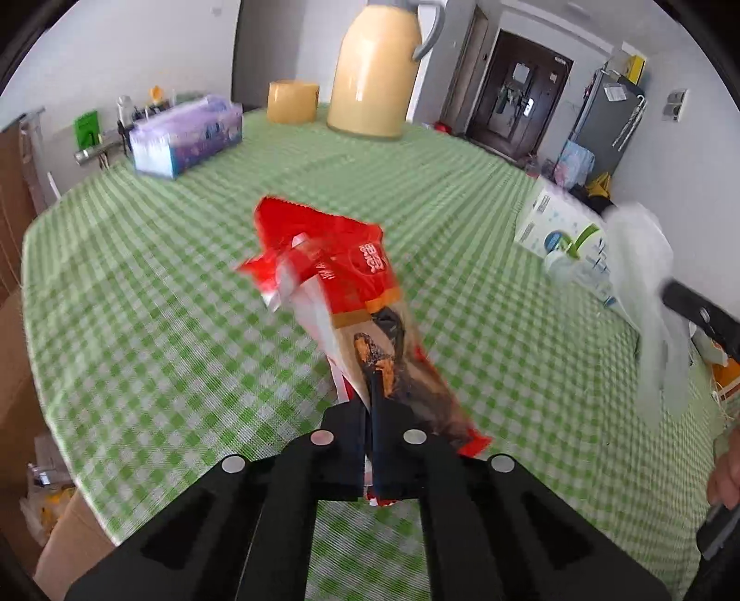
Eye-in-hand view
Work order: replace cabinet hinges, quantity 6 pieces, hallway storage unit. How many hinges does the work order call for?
The work order calls for 6 pieces.
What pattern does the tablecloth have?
Green and white checks
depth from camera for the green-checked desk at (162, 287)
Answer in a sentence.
It's about 6.1 inches away.
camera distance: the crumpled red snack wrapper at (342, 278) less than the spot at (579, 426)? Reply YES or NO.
YES
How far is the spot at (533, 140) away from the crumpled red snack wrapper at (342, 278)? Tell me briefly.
roughly 189.7 inches
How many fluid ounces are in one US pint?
16 fluid ounces
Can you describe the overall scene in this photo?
A black gripper reaches over a cloth-covered table in a home, with a red food packet just in front of it. A pitcher, a purple packet and a white box sit further back, and another gripper at the right holds something whitish and translucent. A dark brown door is visible in the background.
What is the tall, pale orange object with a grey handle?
It is a jug-style pitcher or thermos.
